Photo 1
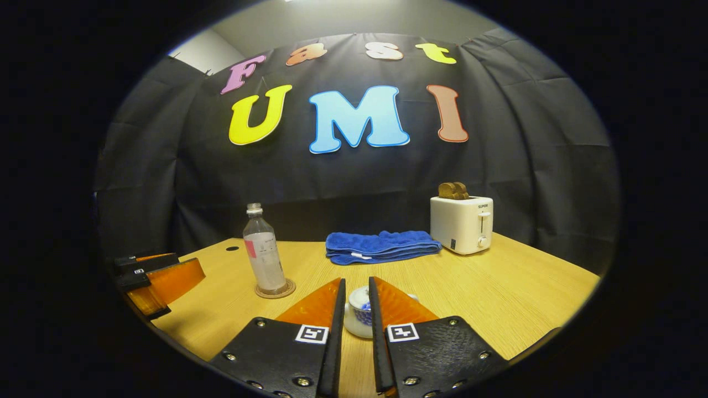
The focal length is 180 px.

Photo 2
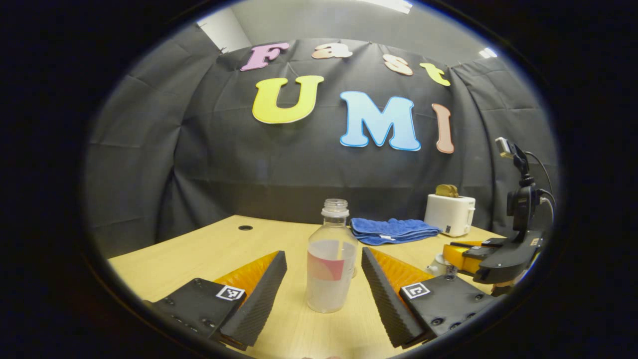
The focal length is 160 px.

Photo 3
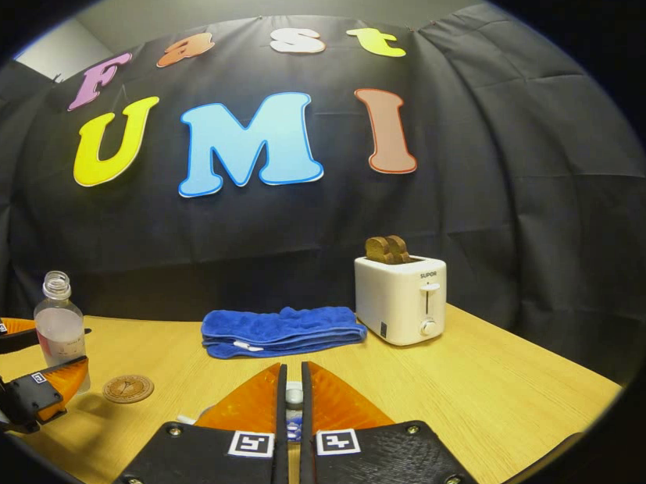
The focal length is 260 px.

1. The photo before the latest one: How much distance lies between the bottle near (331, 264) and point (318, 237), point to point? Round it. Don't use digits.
four centimetres
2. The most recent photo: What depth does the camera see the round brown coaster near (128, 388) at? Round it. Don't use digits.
twenty-two centimetres
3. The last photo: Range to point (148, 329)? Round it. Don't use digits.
fifty centimetres
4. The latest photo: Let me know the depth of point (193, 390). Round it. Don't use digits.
twenty-seven centimetres
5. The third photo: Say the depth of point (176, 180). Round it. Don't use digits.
fifty-seven centimetres
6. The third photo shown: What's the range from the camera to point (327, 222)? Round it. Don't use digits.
sixty-four centimetres
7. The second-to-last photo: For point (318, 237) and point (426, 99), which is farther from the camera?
point (426, 99)
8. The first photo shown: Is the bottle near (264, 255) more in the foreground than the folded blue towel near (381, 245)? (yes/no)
yes
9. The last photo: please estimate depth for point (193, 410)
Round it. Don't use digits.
twenty-two centimetres
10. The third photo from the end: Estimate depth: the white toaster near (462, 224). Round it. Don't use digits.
forty centimetres
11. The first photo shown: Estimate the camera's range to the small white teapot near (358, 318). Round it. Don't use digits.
sixteen centimetres
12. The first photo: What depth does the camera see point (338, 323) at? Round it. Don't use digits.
eight centimetres
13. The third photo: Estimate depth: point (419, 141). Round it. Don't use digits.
seventy-one centimetres
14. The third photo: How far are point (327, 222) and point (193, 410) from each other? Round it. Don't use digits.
fifty-five centimetres
